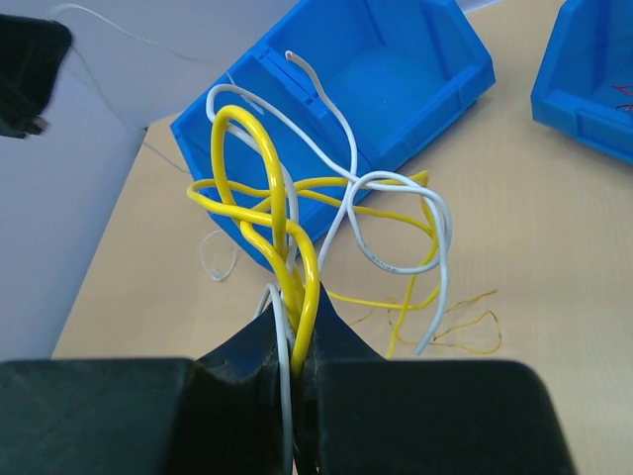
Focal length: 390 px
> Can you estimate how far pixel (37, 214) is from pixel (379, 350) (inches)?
Close to 24.9 in.
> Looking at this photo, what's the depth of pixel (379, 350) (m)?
Maybe 0.353 m.
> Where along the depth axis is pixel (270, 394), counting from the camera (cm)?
Depth: 6.0 cm.
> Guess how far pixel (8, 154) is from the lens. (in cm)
Pixel (8, 154) sits about 63.1 cm away.
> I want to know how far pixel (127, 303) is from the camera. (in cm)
Estimated at 57.4 cm.
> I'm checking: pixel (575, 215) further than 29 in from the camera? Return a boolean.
False
